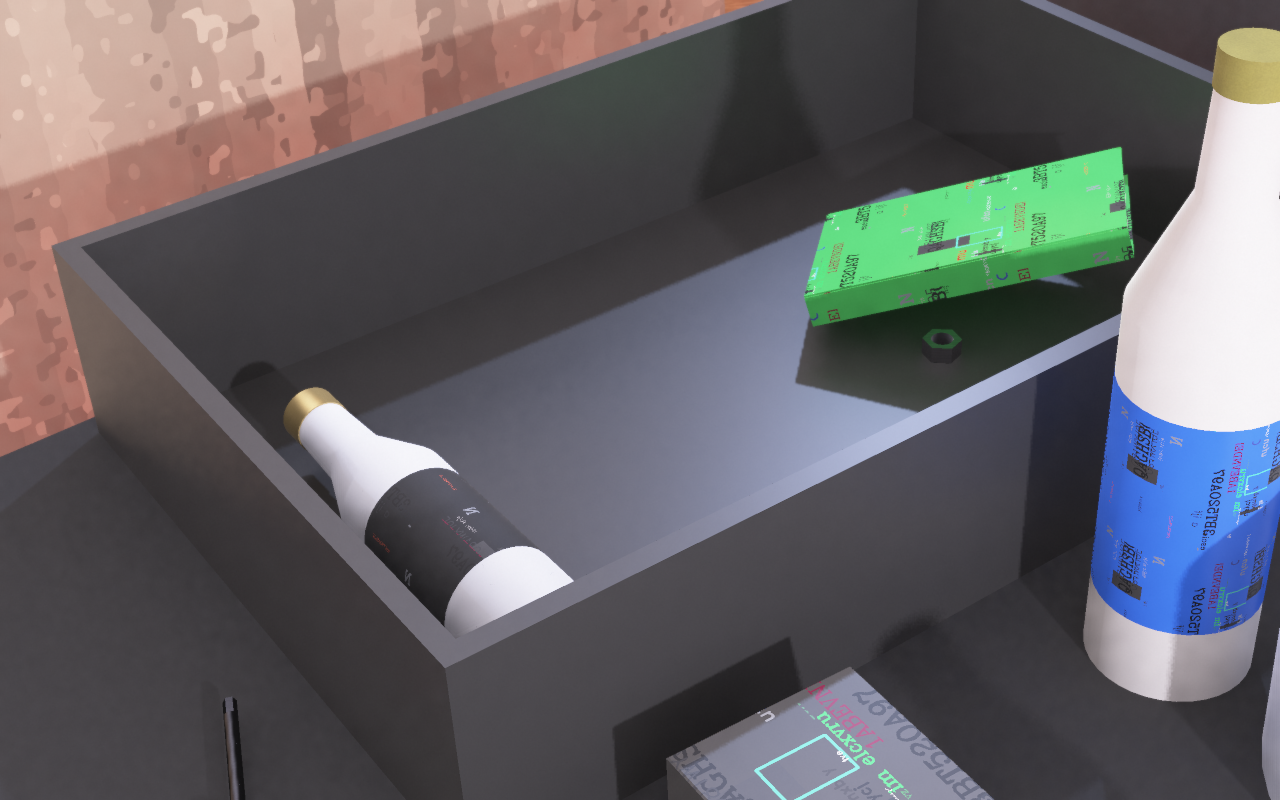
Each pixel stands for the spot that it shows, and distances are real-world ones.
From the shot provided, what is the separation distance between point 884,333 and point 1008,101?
22.1 cm

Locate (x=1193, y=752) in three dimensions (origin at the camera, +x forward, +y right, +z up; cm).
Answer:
(83.8, 24.0, -15.3)

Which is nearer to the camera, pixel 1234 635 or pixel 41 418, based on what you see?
pixel 1234 635

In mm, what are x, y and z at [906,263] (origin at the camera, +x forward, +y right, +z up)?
(1076, 148, 76)

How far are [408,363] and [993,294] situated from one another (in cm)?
34.5

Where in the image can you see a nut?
[941,346]

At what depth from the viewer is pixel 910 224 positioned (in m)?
1.127

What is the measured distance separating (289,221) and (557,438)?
0.630ft

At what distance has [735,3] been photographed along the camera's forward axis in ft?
11.218

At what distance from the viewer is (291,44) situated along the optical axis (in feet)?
4.175

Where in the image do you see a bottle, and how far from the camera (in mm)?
(423, 519), 896 mm

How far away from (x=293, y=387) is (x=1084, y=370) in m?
0.449

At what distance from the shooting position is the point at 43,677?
90.8cm

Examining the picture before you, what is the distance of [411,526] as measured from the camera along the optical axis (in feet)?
2.943

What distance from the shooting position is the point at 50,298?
4.075 ft

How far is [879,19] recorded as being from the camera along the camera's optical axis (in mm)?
1262

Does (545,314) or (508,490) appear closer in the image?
(508,490)

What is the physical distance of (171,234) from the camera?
3.360 ft

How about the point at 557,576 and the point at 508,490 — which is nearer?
the point at 557,576
